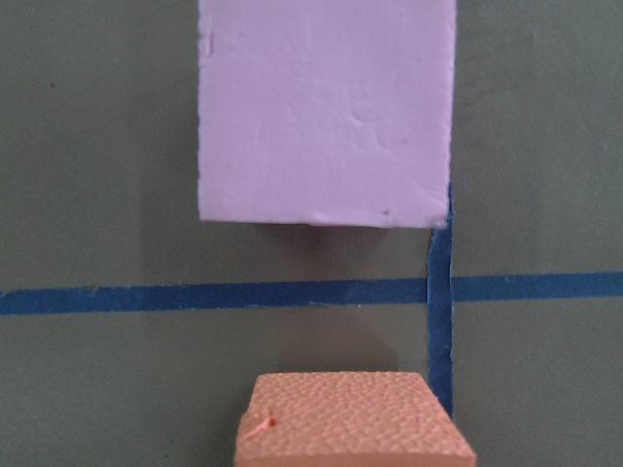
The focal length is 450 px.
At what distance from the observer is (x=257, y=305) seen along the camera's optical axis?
176 millimetres

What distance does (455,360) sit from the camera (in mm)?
179

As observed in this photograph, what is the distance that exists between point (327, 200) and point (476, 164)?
85mm

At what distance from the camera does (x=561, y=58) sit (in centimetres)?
17.0

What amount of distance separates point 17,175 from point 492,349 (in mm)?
196

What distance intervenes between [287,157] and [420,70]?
0.127ft

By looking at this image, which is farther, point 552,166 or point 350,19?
point 552,166

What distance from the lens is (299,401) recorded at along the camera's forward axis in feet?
0.459

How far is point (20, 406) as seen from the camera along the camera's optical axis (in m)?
0.178

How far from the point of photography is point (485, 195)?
6.84 inches

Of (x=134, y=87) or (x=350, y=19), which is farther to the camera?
(x=134, y=87)

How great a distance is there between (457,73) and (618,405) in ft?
0.483

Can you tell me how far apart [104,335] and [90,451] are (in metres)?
0.049

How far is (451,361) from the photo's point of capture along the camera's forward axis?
0.179 m

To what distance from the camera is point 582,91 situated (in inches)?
6.73

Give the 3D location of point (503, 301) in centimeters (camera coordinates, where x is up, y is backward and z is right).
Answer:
(-2.6, -17.7, 7.5)

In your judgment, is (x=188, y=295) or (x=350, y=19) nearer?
(x=350, y=19)

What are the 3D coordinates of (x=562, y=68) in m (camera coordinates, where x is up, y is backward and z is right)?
(0.063, -0.170, 0.095)

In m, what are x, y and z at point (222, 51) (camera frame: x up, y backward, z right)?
(0.045, -0.111, -0.022)

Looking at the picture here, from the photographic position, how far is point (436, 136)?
0.112 m

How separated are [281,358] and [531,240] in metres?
0.107
